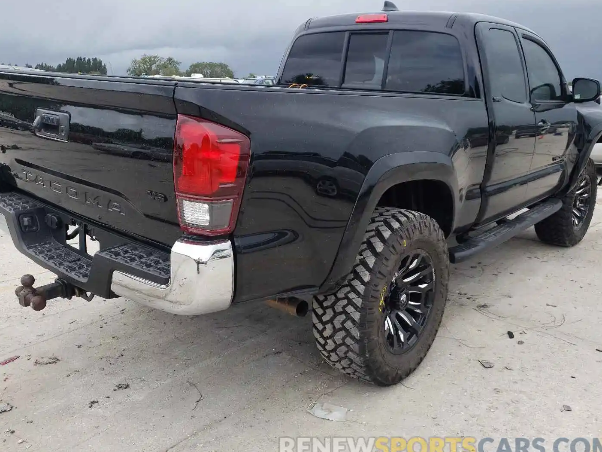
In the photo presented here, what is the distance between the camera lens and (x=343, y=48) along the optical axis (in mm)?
4027

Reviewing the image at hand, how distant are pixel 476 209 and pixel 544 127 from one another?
43.6 inches

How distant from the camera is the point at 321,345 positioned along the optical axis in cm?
273

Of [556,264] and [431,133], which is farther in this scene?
[556,264]

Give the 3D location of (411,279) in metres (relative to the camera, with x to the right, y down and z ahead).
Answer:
(0.59, 0.28, 2.94)

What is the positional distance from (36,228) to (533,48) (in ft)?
12.7

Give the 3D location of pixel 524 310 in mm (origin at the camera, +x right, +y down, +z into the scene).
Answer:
(1588, 601, 3953)

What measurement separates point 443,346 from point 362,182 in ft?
4.76

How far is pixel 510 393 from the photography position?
2.87m

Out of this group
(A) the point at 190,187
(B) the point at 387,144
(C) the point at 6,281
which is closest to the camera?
(A) the point at 190,187

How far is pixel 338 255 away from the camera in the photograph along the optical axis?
246cm

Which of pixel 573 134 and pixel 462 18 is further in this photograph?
pixel 573 134

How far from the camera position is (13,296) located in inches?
158

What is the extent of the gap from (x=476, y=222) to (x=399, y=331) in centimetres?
119

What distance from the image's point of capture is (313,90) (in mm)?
2387

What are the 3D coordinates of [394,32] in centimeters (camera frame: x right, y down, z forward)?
(65, -133, 379)

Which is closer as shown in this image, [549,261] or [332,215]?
[332,215]

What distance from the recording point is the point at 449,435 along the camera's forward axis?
8.29 ft

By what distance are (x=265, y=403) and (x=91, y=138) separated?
1510 millimetres

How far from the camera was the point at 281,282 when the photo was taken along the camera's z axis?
235 centimetres

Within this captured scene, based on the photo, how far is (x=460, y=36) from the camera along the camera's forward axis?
355 cm

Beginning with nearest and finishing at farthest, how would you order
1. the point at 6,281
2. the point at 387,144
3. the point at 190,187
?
the point at 190,187
the point at 387,144
the point at 6,281

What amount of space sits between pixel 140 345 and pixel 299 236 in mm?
1524
